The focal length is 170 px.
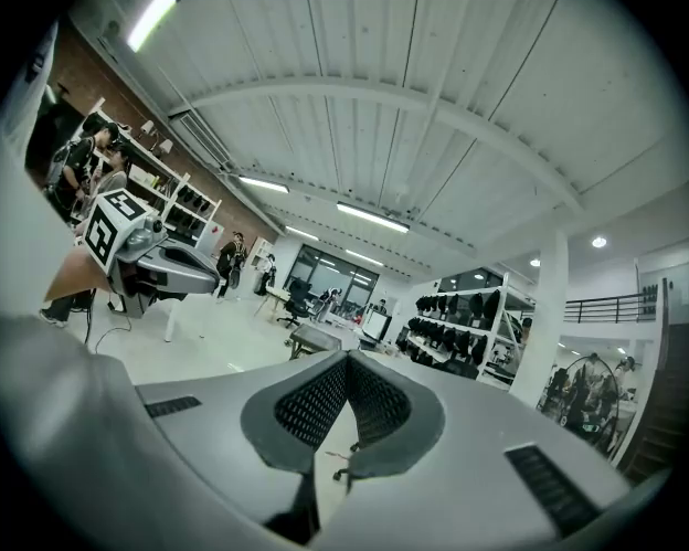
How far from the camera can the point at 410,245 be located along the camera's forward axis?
3846 mm

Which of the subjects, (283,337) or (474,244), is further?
(283,337)

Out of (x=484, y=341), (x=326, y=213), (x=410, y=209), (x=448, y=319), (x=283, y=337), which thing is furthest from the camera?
(x=326, y=213)

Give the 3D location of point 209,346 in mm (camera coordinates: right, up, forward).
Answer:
(-1831, -968, 1827)

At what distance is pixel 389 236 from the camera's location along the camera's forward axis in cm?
392.4

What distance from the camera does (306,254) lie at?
216.46 inches

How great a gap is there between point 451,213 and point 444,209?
5.24 inches

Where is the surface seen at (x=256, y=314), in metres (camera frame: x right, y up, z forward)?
(-2.268, -1.008, 4.009)

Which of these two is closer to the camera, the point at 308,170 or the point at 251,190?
the point at 308,170

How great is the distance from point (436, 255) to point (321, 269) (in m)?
3.421

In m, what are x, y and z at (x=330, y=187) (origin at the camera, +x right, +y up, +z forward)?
(-0.267, 1.675, 2.938)

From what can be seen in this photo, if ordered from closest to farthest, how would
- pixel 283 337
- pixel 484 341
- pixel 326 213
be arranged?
pixel 484 341 < pixel 283 337 < pixel 326 213

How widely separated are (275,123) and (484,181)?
9.130 feet

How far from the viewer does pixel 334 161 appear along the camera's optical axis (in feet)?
7.265

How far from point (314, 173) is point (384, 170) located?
1.353m

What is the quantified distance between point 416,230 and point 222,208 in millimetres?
5177

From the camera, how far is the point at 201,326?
2.144 metres

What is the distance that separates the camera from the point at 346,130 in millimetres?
1593

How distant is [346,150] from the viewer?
1.918 metres

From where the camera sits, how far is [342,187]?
9.107 ft

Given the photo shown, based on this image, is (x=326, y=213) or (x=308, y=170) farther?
(x=326, y=213)

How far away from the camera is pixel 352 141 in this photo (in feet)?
5.677

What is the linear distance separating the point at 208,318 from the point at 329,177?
130.63 inches
